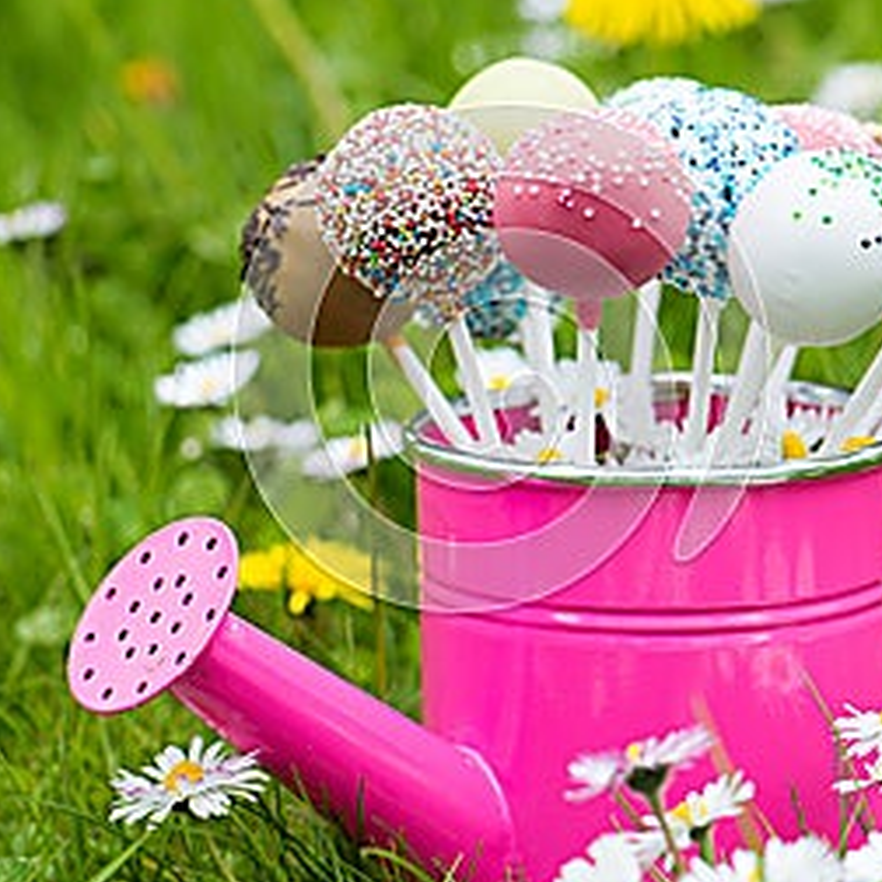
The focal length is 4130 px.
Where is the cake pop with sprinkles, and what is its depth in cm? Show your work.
Pixel: (418, 222)
Edges: (379, 110), (488, 442)
Apparent span = sqrt((488 - 379)**2 + (442 - 110)**2) = 349 px
Actual span ~ 6.9 cm
Distance = focal length * actual span / apparent span = 4130 * 6.9 / 349 = 81.7 cm
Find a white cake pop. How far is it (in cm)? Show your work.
Pixel: (824, 246)
Edges: (768, 330), (876, 162)
Apparent span = sqrt((876 - 768)**2 + (330 - 162)**2) = 200 px
Actual span ~ 3.9 cm
Distance = focal length * actual span / apparent span = 4130 * 3.9 / 200 = 80.5 cm
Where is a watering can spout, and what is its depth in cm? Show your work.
Pixel: (285, 708)
Edges: (103, 582), (509, 859)
Apparent span = sqrt((509 - 103)**2 + (859 - 582)**2) = 491 px
Actual span ~ 10.0 cm
Distance = focal length * actual span / apparent span = 4130 * 10.0 / 491 = 84.1 cm
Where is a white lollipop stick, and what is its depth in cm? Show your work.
Pixel: (586, 383)
Edges: (582, 463), (589, 302)
Apparent span = sqrt((589 - 582)**2 + (463 - 302)**2) = 161 px
Actual span ~ 3.2 cm
Distance = focal length * actual span / apparent span = 4130 * 3.2 / 161 = 82.1 cm
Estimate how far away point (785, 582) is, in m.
0.830
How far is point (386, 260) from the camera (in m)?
0.817
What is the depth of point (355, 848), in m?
0.863
